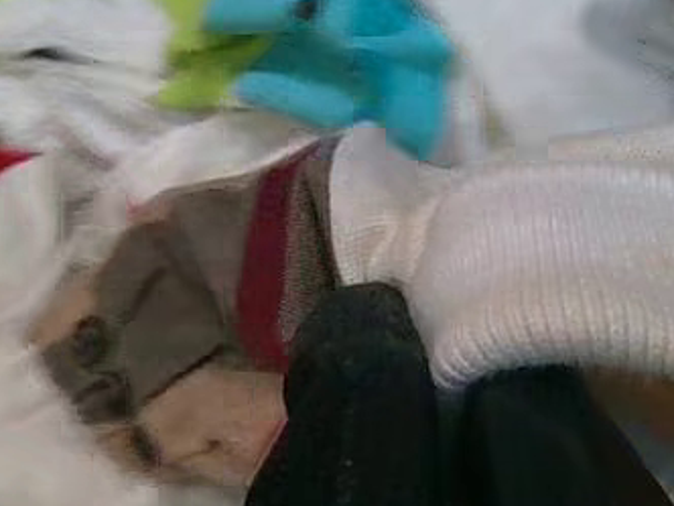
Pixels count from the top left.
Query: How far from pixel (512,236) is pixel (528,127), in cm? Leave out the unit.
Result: 11.2
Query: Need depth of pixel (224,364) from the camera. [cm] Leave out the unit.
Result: 14.8
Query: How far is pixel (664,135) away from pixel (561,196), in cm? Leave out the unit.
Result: 3.6
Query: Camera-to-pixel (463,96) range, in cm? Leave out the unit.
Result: 19.1
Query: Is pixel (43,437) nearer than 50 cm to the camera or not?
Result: yes
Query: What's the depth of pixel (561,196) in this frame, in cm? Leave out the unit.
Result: 8.1
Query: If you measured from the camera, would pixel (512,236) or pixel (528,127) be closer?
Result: pixel (512,236)
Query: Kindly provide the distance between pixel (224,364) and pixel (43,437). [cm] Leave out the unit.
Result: 10.6
